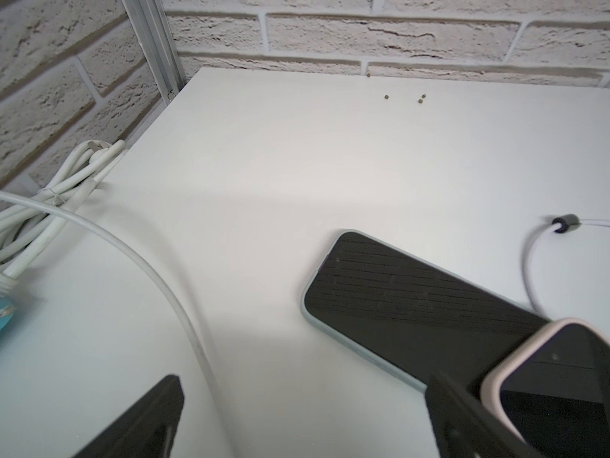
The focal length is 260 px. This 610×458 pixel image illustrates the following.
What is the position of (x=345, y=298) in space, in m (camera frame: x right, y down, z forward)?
(0.026, 0.042, 0.162)

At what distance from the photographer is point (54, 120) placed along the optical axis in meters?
0.257

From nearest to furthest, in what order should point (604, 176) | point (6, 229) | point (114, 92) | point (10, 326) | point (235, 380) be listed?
1. point (235, 380)
2. point (10, 326)
3. point (6, 229)
4. point (604, 176)
5. point (114, 92)

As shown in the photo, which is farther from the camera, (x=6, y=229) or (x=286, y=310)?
(x=6, y=229)

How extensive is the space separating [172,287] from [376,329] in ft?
0.456

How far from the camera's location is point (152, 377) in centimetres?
14.5

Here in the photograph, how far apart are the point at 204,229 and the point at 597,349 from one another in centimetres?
26.1

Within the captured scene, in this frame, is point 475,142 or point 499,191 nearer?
point 499,191

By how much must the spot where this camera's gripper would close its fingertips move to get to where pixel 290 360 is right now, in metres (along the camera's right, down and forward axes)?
(-0.010, 0.020, 0.054)

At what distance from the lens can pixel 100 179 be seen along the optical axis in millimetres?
257

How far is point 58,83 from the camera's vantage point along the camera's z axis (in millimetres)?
258

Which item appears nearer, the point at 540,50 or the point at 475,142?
the point at 475,142

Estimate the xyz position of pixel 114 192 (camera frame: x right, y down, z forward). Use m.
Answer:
(-0.179, -0.032, 0.243)

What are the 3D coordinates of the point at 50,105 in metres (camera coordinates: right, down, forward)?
(-0.248, -0.112, 0.254)

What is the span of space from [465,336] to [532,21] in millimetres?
389

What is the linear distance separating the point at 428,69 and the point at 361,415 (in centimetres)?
41.3

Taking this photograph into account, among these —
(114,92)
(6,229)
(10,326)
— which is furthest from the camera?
(114,92)

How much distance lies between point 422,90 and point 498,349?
32.6 centimetres

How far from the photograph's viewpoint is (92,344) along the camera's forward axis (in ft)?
0.514

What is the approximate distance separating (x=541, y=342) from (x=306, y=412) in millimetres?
136

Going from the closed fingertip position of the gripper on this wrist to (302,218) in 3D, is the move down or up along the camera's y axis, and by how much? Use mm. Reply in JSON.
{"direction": "up", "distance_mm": 60}

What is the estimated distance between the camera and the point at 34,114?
242mm

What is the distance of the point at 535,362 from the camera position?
135mm

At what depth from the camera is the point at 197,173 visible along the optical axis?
25.4 centimetres

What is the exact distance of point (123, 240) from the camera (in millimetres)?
205

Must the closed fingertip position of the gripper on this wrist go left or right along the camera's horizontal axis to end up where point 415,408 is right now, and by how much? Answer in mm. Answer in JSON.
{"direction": "right", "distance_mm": 57}

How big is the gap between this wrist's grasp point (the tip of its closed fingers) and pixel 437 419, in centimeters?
4.6
